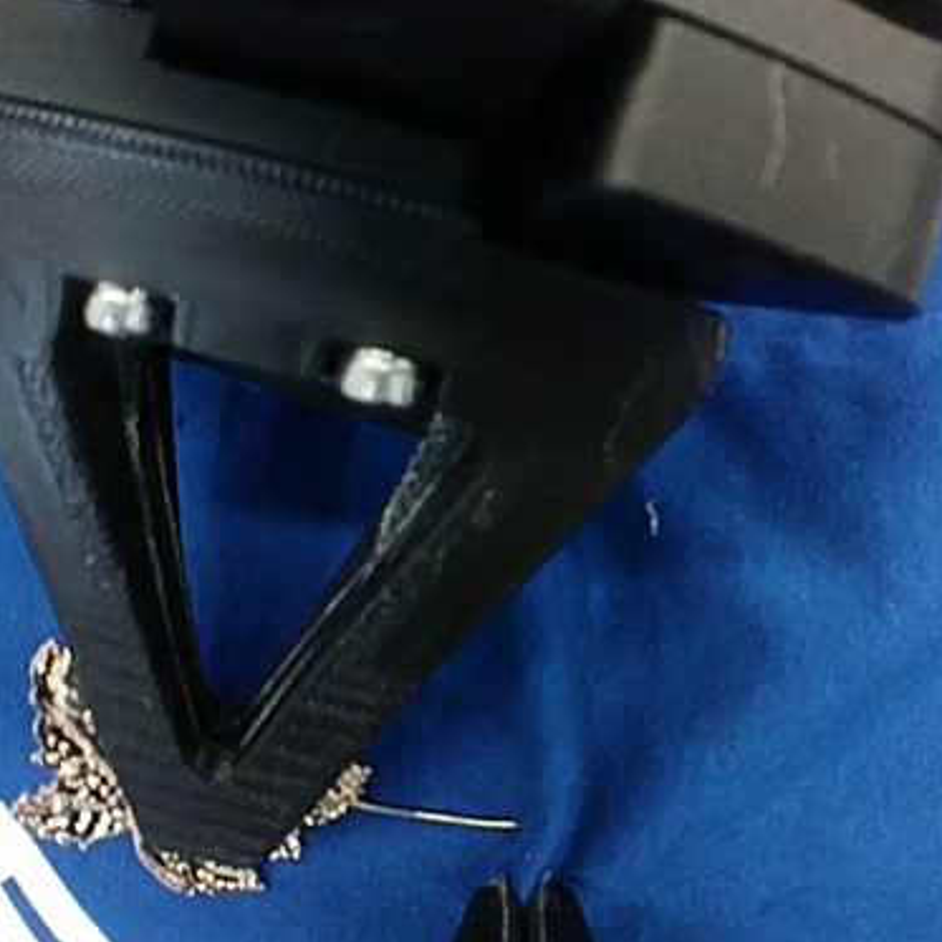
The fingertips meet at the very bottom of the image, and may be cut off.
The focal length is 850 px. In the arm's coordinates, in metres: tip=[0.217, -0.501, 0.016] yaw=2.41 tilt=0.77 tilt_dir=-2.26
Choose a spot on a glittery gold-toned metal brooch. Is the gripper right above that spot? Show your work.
Glittery gold-toned metal brooch: pixel (77, 781)
Where the gripper would land: (526, 922)
Gap right in the picture ≈ -0.062 m
Gap up in the picture ≈ 0.015 m
Picture right, in the arm's axes = (cos(yaw), sin(yaw)) = (cos(2.41), sin(2.41)) = (-0.744, 0.668)
Picture up, in the arm's axes = (-sin(yaw), cos(yaw)) = (-0.668, -0.744)
Move = gap right × picture right + gap up × picture up = -0.062 × (-0.744, 0.668) + 0.015 × (-0.668, -0.744) = (0.036, -0.053) m
Target = tip + move = (0.217, -0.501) + (0.036, -0.053) = (0.253, -0.554) m
Length of the move = √(0.036² + (-0.053)²) = 0.064 m
Lined up (within 0.02 m)? 0.064 ≥ 0.02, so no
